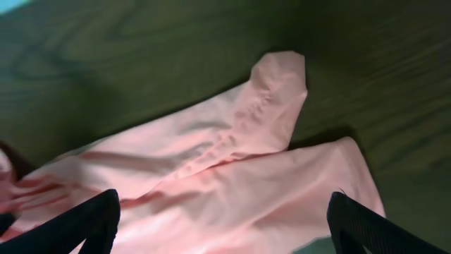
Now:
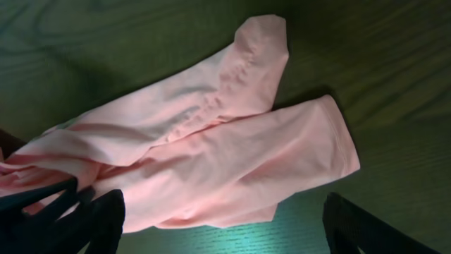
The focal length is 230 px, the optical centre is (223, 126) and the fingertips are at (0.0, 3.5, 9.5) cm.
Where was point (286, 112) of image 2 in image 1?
[303, 153]
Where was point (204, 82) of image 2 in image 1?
[217, 117]
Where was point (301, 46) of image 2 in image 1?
[320, 84]
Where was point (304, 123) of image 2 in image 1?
[322, 166]
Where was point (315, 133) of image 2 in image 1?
[335, 178]
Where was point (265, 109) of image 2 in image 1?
[281, 148]
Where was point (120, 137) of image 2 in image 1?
[130, 168]
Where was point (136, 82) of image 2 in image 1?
[147, 112]
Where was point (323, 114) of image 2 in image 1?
[344, 158]
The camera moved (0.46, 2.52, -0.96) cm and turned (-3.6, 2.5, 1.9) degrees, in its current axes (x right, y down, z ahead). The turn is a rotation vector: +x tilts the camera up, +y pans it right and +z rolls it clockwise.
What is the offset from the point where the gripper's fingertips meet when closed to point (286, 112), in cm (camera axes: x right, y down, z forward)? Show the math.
Match in image 1: (303, 153)
Lens distortion: small
Without the rotation = (303, 153) rotated by (3.6, -2.5, -1.9) degrees = (292, 136)
Disparity in y = 136 - 112 = 24 px
Pixels from centre = 136 - 126 = 10 px
Depth = (focal length * move down - pixels from centre * move ahead) / disparity = (230 * 2.52 - 10 * (-0.96)) / 24 = (579.6 - (-9.6)) / 24 = 589.2 / 24 = 24.6 cm
Right of the camera = (x - centre x) * depth / focal length = (286 - 223) * 24.6 / 230 = 6.7 cm
Down from the camera = (y - centre y) * depth / focal length = (112 - 126) * 24.6 / 230 = -1.5 cm
From the fingertips = (right, down, depth) - fingertips = (6.7, -1.5, 24.6) - (0.0, 3.5, 9.5) = (6.7, -5.0, 15.1) cm
Is that point where the fingertips would close? no
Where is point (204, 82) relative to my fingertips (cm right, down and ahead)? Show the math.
Match in image 1: (217, 117)
Lens distortion: small
Without the rotation = (217, 117) rotated by (3.6, -2.5, -1.9) degrees = (206, 103)
Disparity in y = 103 - 82 = 21 px
Pixels from centre = 103 - 126 = -23 px
Depth = (focal length * move down - pixels from centre * move ahead) / disparity = (230 * 2.52 - (-23) * (-0.96)) / 21 = (579.6 - 22.08) / 21 = 557.52 / 21 = 26.5 cm
Right of the camera = (x - centre x) * depth / focal length = (204 - 223) * 26.5 / 230 = -2.2 cm
Down from the camera = (y - centre y) * depth / focal length = (82 - 126) * 26.5 / 230 = -5.1 cm
From the fingertips = (right, down, depth) - fingertips = (-2.2, -5.1, 26.5) - (0.0, 3.5, 9.5) = (-2.2, -8.6, 17.0) cm
Is that point where the fingertips would close? no
